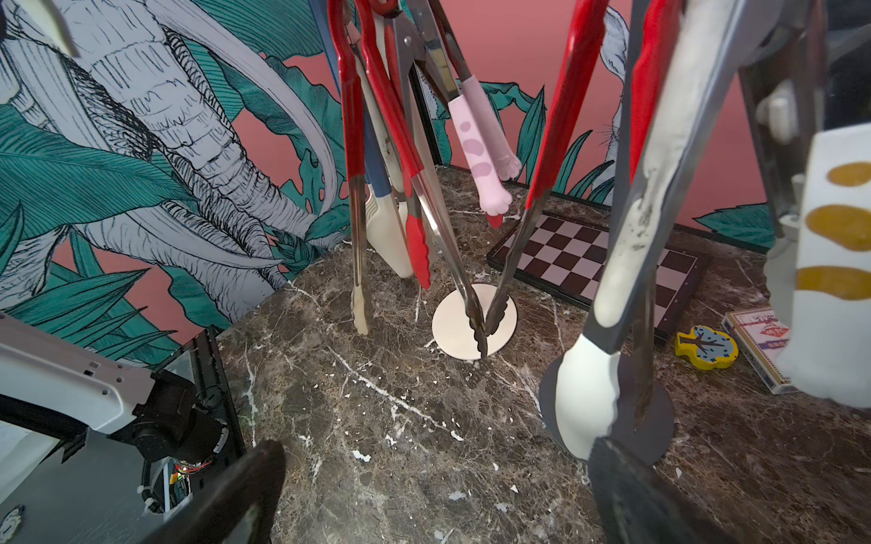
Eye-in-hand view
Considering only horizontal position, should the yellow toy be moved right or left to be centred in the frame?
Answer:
left
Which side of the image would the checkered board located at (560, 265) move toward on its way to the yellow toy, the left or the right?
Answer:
right
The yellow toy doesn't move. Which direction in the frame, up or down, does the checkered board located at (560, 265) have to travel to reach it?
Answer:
down
